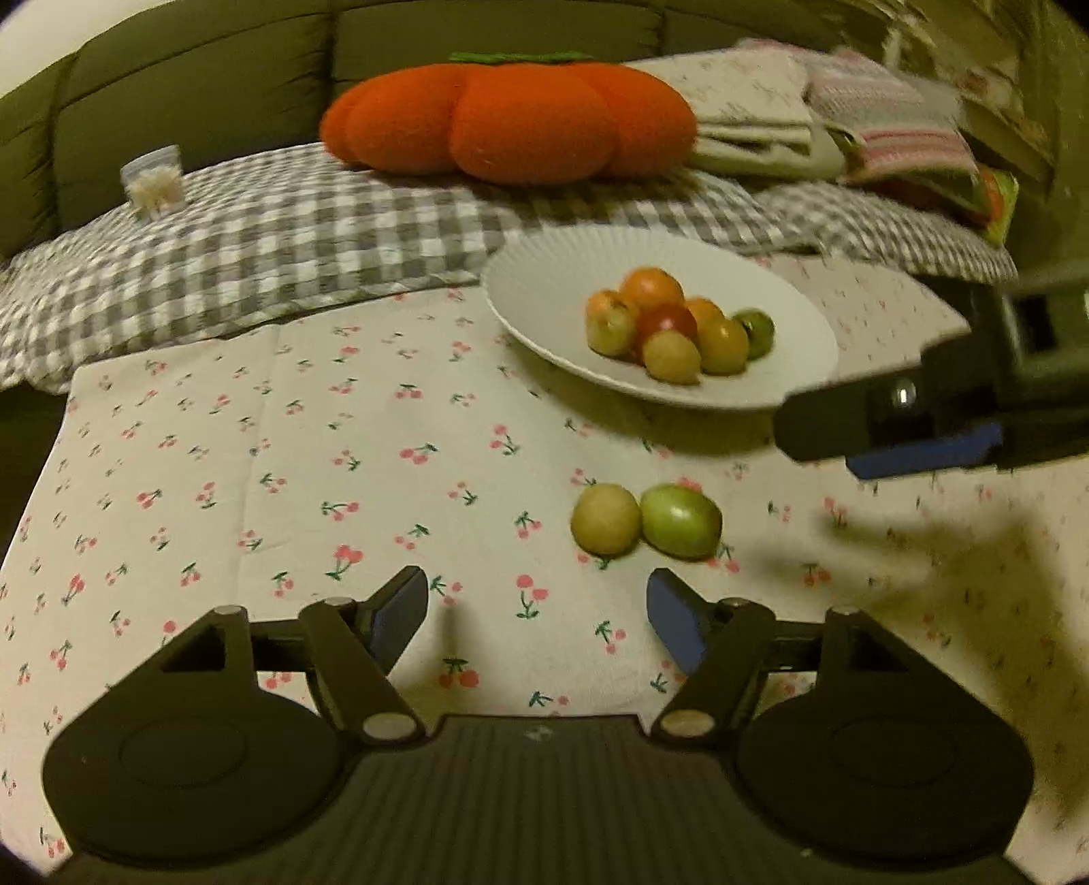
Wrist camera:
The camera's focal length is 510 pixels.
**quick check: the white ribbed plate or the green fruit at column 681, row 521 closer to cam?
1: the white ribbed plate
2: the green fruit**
2: the green fruit

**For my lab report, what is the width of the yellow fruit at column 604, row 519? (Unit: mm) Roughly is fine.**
27 millimeters

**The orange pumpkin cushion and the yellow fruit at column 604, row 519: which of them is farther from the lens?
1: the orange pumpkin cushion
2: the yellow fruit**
1: the orange pumpkin cushion

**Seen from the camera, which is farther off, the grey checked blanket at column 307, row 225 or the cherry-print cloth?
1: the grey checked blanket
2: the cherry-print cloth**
1: the grey checked blanket

